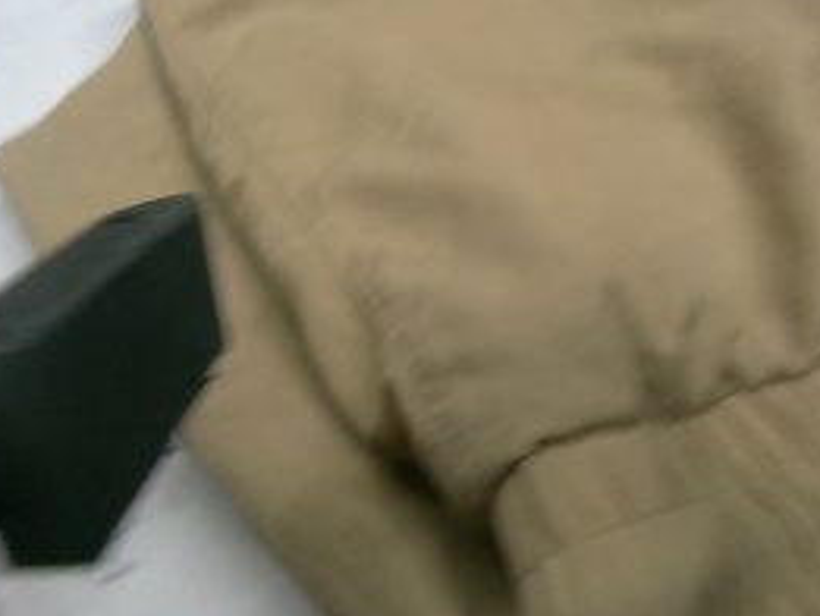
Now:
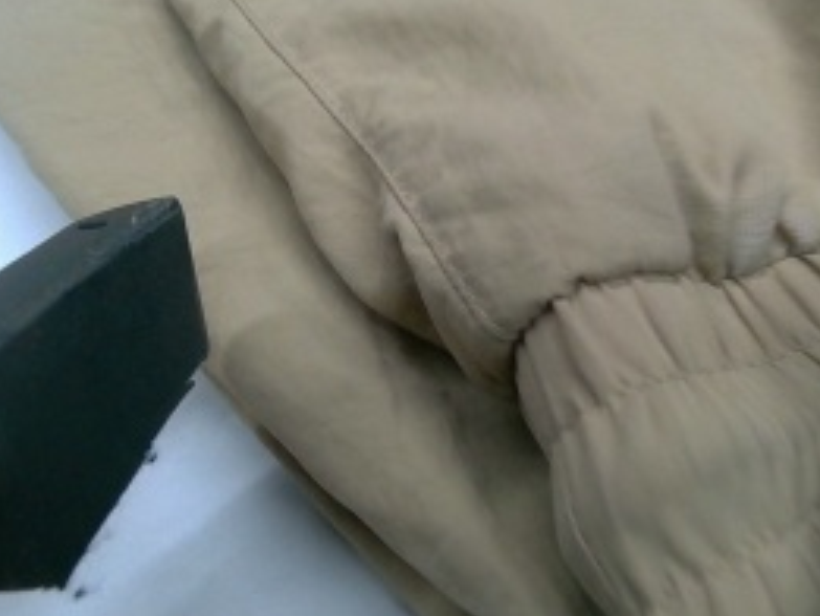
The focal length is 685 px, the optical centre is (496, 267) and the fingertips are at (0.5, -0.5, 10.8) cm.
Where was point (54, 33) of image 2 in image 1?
[99, 176]
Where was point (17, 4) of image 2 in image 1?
[67, 153]
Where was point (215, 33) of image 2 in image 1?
[237, 189]
